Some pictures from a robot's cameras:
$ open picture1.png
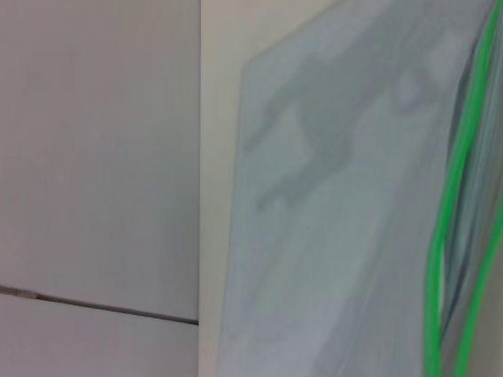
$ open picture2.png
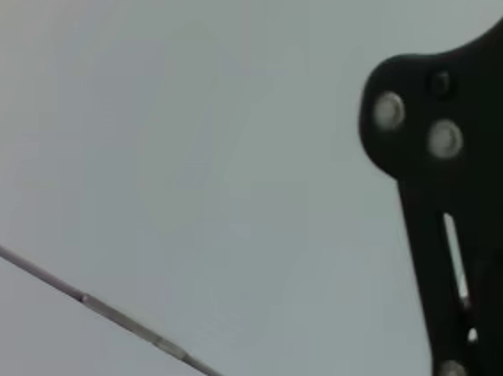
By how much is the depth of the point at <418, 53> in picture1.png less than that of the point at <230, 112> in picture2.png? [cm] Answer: 16.2 cm.
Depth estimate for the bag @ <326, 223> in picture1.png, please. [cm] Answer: 31.9 cm.
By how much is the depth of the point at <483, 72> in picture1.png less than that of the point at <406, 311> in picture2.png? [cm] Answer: 21.8 cm.
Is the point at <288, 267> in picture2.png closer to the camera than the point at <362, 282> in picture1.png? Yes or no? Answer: No.
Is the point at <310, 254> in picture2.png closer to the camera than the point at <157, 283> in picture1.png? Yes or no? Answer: No.
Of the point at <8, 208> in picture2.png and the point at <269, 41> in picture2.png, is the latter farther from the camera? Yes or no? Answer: Yes.
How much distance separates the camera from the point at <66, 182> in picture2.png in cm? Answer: 40.6 cm.
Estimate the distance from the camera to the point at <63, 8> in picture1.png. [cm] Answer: 42.9 cm.
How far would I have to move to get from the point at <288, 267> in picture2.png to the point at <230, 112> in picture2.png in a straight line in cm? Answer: 7.0 cm.
